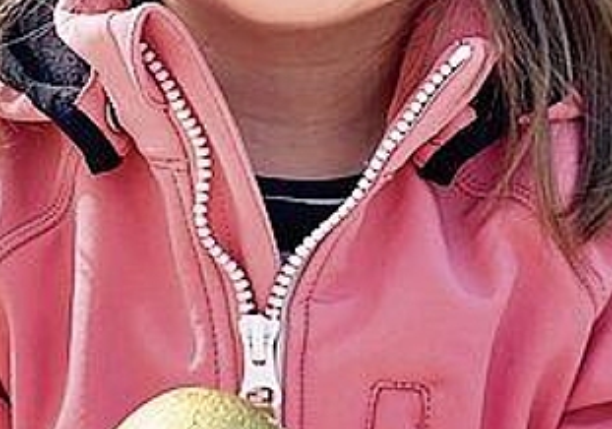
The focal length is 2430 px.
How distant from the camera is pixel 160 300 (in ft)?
6.02

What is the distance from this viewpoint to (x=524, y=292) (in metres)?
1.85

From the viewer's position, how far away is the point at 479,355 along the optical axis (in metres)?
1.80

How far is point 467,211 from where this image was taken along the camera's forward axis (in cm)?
187

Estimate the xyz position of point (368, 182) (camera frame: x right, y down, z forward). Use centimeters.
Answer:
(5, -2, 180)

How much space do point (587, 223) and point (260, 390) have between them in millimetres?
287

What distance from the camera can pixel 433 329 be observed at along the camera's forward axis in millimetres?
1789

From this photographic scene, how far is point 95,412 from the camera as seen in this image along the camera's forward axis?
71.0 inches

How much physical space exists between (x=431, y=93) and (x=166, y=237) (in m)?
0.23

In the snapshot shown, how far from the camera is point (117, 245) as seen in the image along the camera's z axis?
6.02 ft

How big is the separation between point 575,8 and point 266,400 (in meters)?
0.46

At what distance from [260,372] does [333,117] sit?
0.82 feet

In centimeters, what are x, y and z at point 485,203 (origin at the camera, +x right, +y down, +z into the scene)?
(14, -1, 187)

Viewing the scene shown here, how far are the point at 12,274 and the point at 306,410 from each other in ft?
0.80

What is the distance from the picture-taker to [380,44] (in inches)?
76.4

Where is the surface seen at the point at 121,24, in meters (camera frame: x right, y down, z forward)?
(-0.14, -0.14, 1.78)

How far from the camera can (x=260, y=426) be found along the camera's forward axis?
62.1 inches

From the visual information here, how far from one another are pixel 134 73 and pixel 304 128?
192 mm
